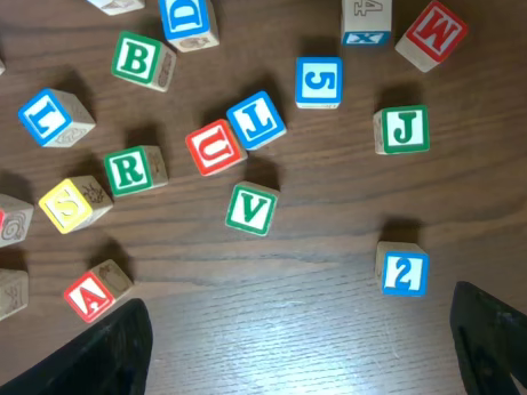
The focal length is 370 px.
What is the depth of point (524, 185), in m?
0.272
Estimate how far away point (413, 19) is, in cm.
26.6
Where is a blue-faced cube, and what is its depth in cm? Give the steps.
Position in the image: (319, 71)
Endpoints: (320, 57), (320, 107)
Size in the image = 107 − 57 = 50 px
True size ≈ 3.2 cm
Depth = focal length × true size ÷ size in the image = 370 × 3.2 ÷ 50 = 23.7 cm
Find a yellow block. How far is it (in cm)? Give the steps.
Position in the image: (65, 206)
Endpoints: (52, 190), (79, 224)
Size in the image = √((79 − 52)² + (224 − 190)²) = 43 px
True size ≈ 3.0 cm
Depth = focal length × true size ÷ size in the image = 370 × 3.0 ÷ 43 = 25.8 cm
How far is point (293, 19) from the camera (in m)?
0.270
